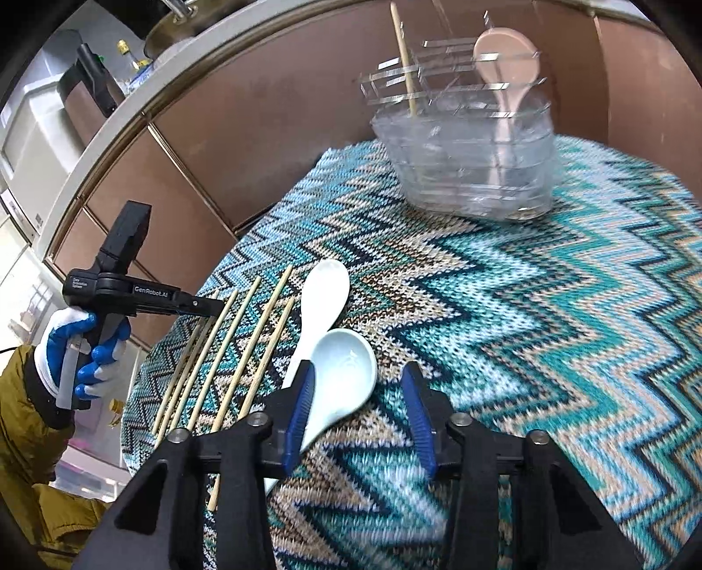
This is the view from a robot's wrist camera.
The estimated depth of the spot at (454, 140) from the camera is 15 centimetres.
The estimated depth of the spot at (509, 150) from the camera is 13 centimetres.
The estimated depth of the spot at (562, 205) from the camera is 17 centimetres.
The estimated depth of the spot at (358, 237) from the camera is 25 centimetres.
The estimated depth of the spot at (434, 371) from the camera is 15 centimetres.
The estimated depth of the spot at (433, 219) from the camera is 23 centimetres.
